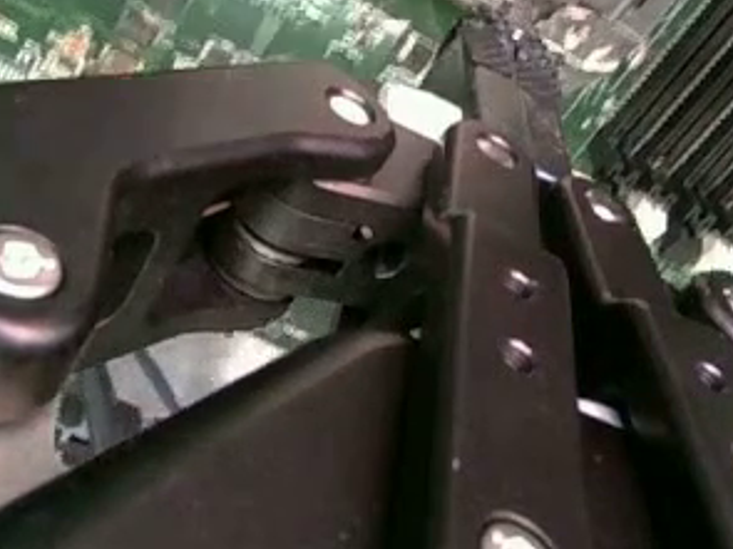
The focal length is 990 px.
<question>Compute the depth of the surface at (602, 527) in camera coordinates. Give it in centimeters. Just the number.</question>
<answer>8.2</answer>
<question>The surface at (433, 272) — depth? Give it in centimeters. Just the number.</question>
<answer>9.7</answer>
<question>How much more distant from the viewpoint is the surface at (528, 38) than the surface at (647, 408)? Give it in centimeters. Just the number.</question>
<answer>7.7</answer>
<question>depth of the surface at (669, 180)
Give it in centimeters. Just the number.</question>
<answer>20.6</answer>
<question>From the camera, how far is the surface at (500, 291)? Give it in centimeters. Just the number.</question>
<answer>9.1</answer>
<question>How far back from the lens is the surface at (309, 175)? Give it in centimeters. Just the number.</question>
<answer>10.7</answer>
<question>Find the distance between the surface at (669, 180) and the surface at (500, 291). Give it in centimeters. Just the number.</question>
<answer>12.8</answer>
